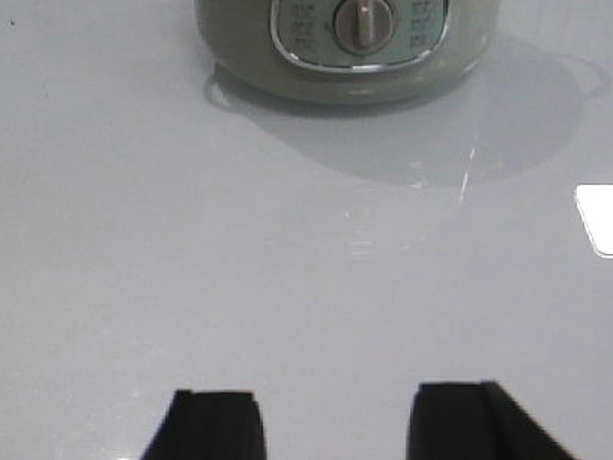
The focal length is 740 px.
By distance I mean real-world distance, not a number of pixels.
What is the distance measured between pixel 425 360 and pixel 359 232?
0.108m

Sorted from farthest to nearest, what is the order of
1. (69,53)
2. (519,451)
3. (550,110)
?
1. (69,53)
2. (550,110)
3. (519,451)

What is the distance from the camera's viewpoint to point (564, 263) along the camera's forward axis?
44.2 centimetres

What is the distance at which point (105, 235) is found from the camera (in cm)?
47.0

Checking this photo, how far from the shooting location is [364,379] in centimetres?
37.9

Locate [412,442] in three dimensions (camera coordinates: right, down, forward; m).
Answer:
(0.016, 0.032, 0.111)

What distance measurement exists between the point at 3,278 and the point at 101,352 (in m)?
0.089

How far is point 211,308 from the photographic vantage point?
0.420 meters

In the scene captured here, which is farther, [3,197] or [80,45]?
[80,45]

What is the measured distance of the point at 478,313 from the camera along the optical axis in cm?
41.1

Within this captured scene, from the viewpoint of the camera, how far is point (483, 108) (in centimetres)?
57.7

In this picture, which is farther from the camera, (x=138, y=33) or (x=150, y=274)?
(x=138, y=33)

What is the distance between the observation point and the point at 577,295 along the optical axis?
0.421 m

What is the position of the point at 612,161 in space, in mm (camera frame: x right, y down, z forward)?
(217, -48, 523)

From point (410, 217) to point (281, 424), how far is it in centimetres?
17.4

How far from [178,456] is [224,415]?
0.011m

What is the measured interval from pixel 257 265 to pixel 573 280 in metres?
0.186

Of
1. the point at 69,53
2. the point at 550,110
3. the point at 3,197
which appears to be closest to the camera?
the point at 3,197

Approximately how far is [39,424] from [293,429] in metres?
0.124

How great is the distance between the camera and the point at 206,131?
55.7 cm

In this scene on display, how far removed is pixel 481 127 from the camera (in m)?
0.558

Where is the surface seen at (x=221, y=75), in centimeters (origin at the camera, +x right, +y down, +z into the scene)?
(-7.0, -12.8, 62.0)

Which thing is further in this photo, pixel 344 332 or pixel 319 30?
pixel 319 30
